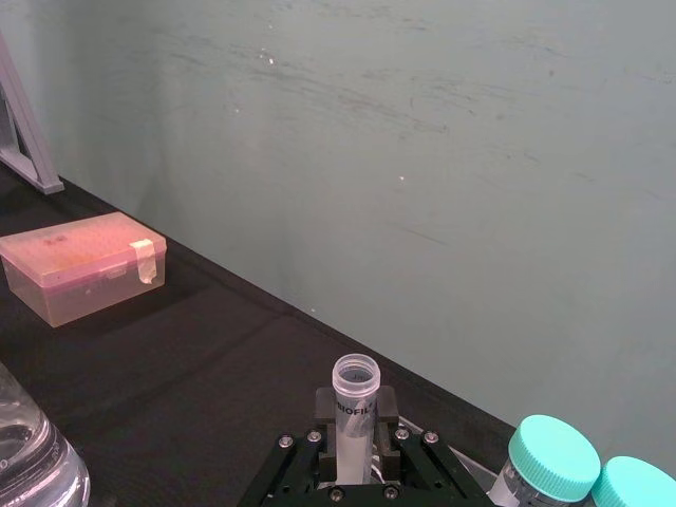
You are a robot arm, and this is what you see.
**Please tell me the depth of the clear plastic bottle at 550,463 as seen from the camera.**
I'd say 6.7 inches.

